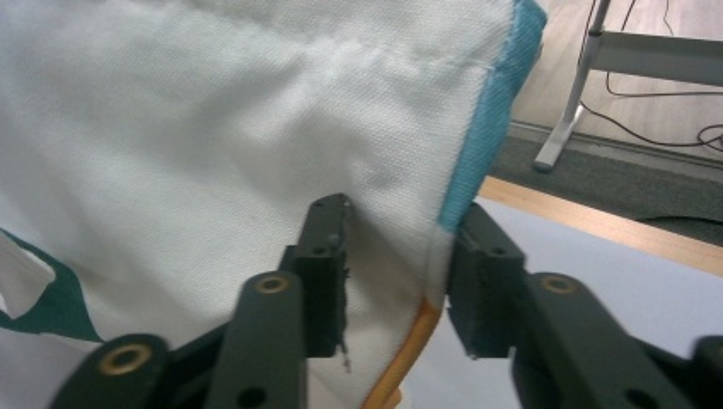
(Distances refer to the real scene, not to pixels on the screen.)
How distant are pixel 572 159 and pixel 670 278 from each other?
1297 mm

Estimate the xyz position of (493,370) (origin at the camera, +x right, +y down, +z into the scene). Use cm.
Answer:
(9.6, 12.1, 26.8)

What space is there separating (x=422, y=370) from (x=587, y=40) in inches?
60.45

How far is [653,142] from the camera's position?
1495mm

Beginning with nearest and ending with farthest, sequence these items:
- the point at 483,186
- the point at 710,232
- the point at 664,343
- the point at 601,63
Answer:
the point at 664,343 < the point at 483,186 < the point at 710,232 < the point at 601,63

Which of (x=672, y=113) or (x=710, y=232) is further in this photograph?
(x=672, y=113)

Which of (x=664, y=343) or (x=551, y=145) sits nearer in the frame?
(x=664, y=343)

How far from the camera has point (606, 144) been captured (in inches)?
59.20

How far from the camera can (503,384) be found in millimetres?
261

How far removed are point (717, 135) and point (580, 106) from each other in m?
0.505

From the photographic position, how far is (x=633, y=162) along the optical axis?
141.2 cm

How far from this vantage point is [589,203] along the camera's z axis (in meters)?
1.284

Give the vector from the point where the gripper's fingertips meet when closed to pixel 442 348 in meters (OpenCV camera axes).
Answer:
(0.054, 0.104, 0.171)

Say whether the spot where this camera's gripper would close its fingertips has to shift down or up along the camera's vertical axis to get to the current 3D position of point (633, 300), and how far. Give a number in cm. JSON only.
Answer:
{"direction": "down", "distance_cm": 7.2}

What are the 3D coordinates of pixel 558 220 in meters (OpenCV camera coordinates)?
(0.210, 0.018, 0.392)

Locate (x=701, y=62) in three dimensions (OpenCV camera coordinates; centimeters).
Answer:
(115.4, -48.1, 125.0)

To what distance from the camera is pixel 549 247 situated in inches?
13.53

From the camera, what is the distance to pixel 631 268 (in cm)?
32.0

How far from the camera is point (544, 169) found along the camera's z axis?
140.3 cm

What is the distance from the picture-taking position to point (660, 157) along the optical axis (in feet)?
4.661

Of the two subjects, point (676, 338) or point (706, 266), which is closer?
point (676, 338)

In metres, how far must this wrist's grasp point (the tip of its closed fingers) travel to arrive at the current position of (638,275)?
0.310

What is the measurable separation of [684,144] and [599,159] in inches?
14.52

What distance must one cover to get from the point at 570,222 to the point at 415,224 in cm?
36.1

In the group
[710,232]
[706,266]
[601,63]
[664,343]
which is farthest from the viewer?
[601,63]

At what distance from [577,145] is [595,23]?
45.6 centimetres
